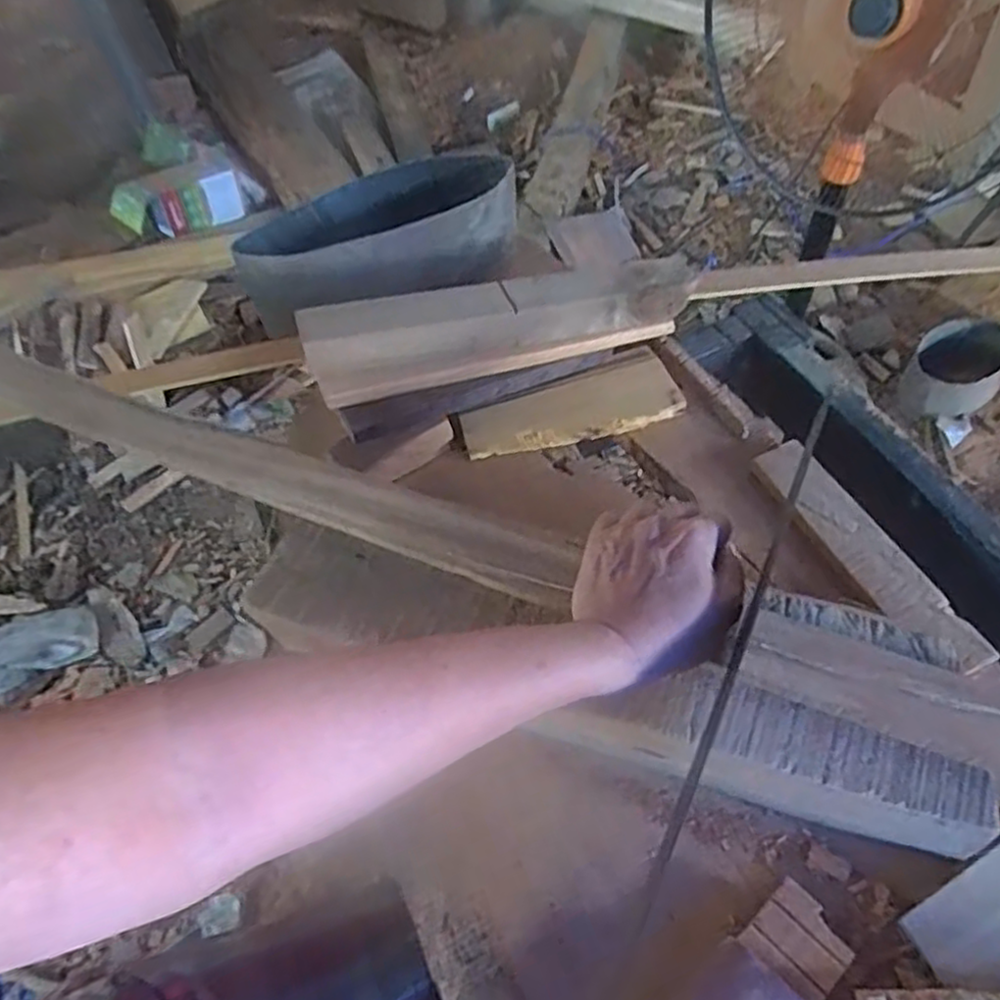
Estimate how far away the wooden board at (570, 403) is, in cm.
62.8
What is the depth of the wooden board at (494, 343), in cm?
61.1
